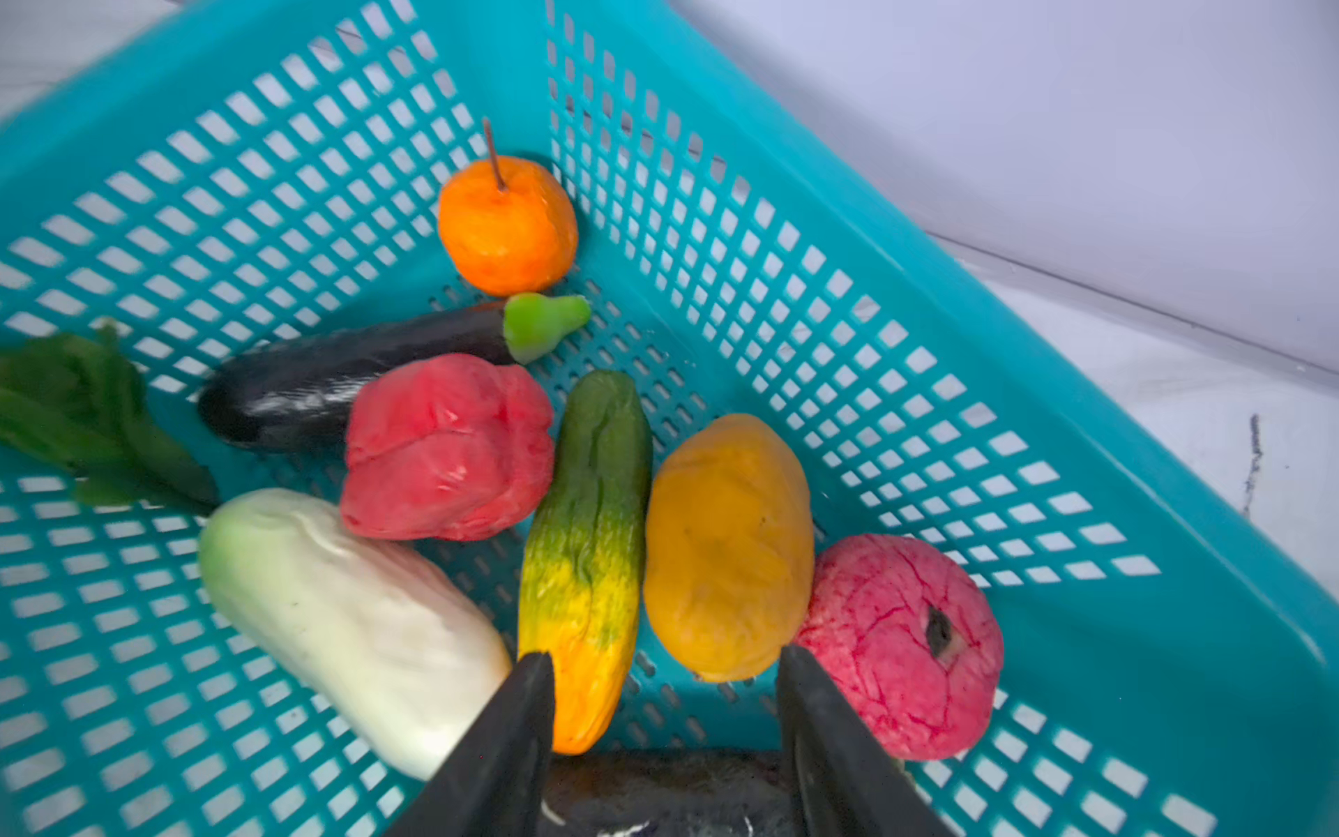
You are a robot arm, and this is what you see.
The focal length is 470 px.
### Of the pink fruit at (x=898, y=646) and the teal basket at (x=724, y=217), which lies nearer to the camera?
The pink fruit

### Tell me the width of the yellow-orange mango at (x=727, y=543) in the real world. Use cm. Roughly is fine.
5 centimeters

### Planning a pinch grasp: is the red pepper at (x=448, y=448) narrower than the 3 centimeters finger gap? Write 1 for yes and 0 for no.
0

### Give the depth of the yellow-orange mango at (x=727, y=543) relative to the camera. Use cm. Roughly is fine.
14 centimeters

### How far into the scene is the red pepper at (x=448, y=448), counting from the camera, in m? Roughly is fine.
0.15 meters

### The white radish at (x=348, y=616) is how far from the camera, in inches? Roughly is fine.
6 inches

